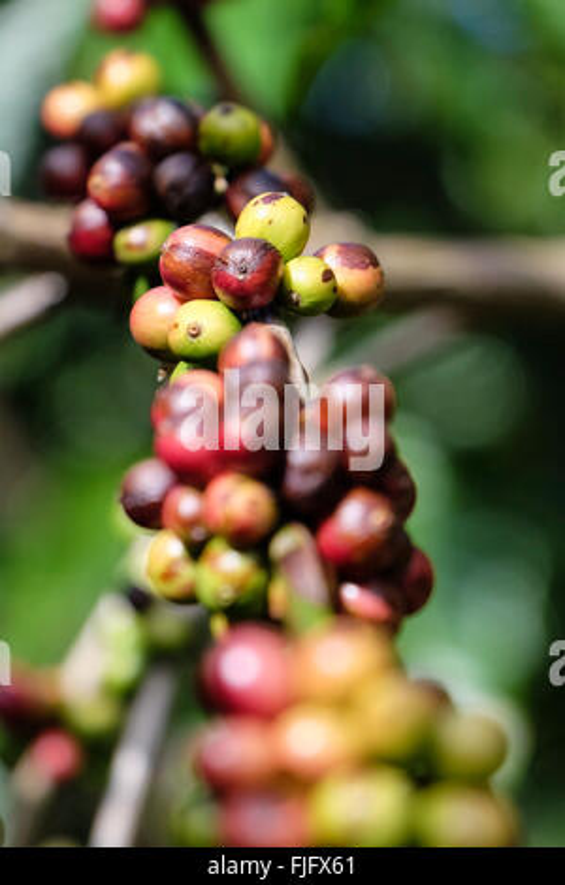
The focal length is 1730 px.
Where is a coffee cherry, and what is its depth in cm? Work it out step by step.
Location: (464, 818)
Endpoints: (415, 810), (516, 825)
Size in pixels = sqrt((516 - 415)^2 + (825 - 810)^2) = 102 px
True size: about 1.4 cm
Depth = focal length * true size / size in pixels = 1730 * 1.4 / 102 = 23.7 cm
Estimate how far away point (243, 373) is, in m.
0.264
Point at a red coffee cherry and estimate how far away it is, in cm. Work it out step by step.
Location: (249, 673)
Endpoints: (234, 627), (264, 718)
Size in pixels = sqrt((264 - 234)^2 + (718 - 627)^2) = 96 px
True size: about 1.3 cm
Depth = focal length * true size / size in pixels = 1730 * 1.3 / 96 = 23.4 cm
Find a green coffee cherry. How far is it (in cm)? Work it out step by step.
Location: (275, 223)
Endpoints: (243, 209), (307, 238)
Size in pixels = sqrt((307 - 243)^2 + (238 - 209)^2) = 70 px
True size: about 1.2 cm
Depth = focal length * true size / size in pixels = 1730 * 1.2 / 70 = 29.7 cm
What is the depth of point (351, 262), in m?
0.304
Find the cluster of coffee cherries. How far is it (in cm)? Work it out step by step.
Location: (338, 750)
Endpoints: (209, 724), (511, 810)
Size in pixels = sqrt((511 - 209)^2 + (810 - 724)^2) = 314 px
True size: about 4.3 cm
Depth = focal length * true size / size in pixels = 1730 * 4.3 / 314 = 23.7 cm
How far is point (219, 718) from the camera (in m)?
0.249
